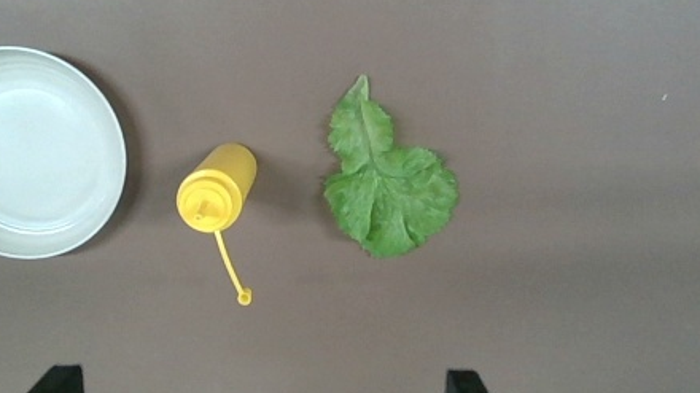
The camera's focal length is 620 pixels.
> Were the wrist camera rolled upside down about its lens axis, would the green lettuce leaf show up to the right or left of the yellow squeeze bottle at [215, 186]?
Left
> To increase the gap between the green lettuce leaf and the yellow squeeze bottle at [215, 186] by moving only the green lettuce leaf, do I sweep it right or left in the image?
Right
